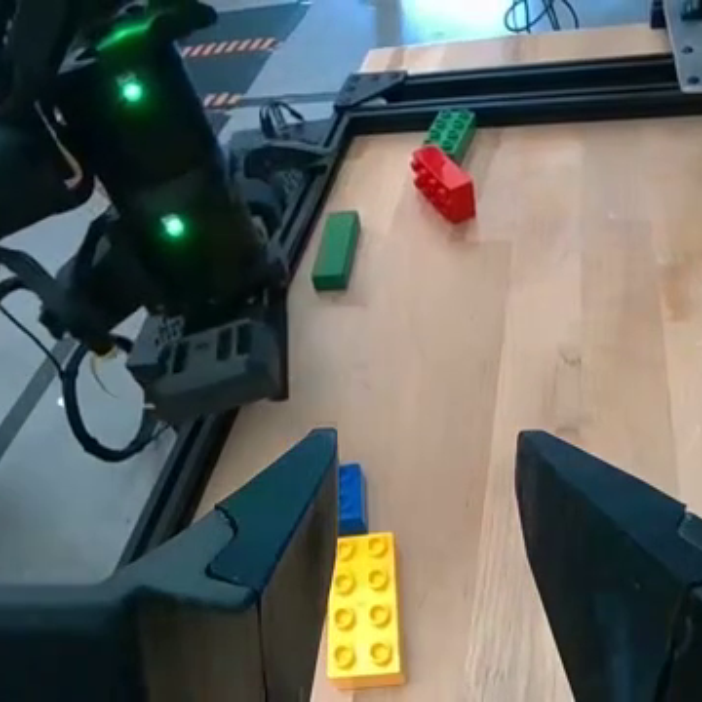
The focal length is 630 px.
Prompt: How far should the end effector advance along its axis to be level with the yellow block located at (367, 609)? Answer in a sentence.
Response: Depth-wise, along the approach, the yellow block located at (367, 609) lies in front of the fingers by 0.129 m.

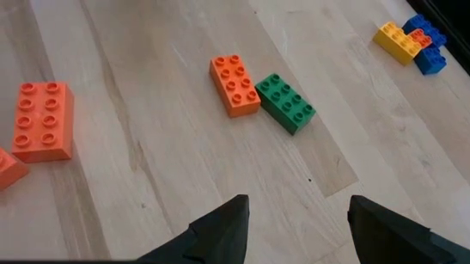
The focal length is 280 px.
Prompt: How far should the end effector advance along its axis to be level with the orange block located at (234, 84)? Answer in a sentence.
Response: Depth-wise, along the approach, the orange block located at (234, 84) lies in front of the fingers by 0.193 m.

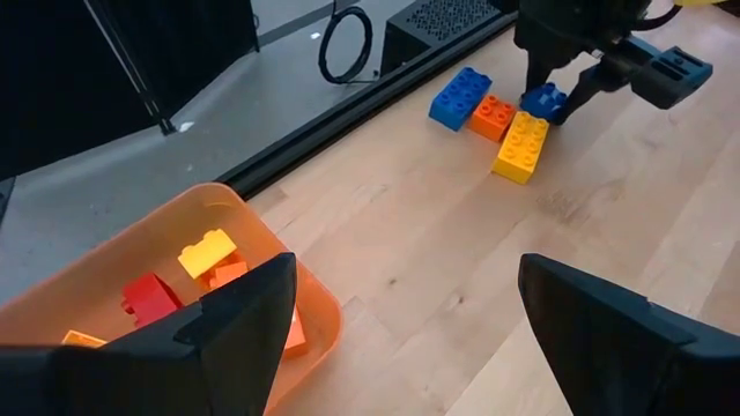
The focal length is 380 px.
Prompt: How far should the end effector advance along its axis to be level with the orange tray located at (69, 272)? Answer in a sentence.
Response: Depth-wise, along the approach, the orange tray located at (69, 272) lies in front of the fingers by 0.074 m.

